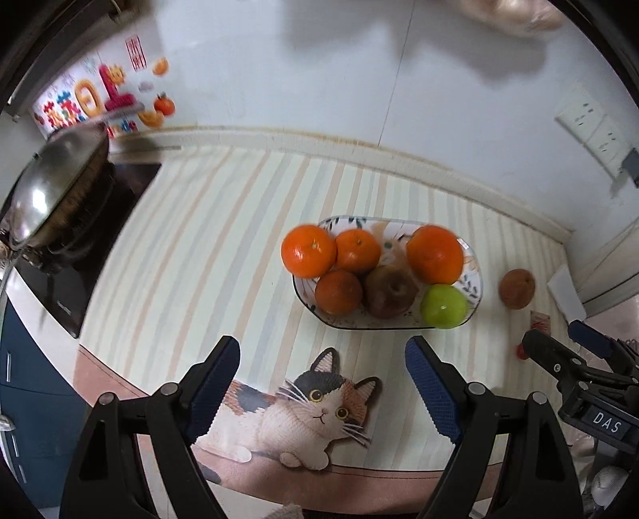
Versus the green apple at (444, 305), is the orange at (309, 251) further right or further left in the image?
left
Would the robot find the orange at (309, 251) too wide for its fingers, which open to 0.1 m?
no
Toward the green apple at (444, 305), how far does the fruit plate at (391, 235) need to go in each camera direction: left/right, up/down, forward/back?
right: 0.040 m, down: 0.093 m and back: 0.091 m
